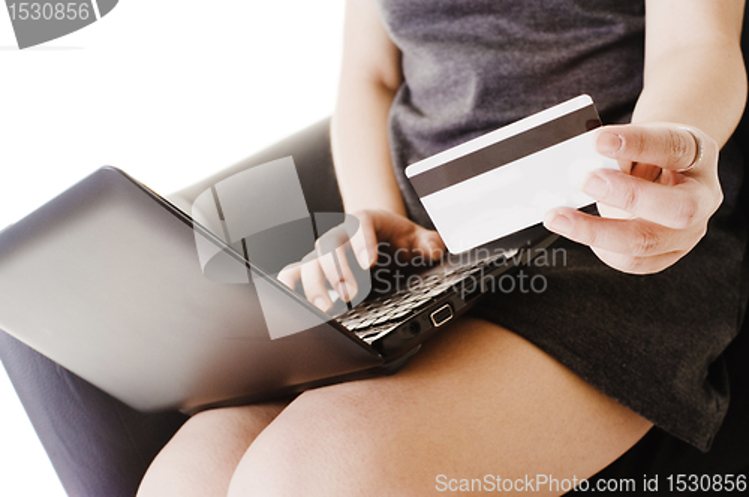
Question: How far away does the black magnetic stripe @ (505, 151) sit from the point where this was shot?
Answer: 26.8 cm

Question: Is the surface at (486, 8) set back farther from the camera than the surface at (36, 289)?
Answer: yes

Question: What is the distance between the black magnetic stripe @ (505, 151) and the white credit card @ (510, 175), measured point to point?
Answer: 1.2 cm

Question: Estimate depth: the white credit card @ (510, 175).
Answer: 27.4 cm

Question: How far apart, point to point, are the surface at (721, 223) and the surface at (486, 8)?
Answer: 20.1 cm

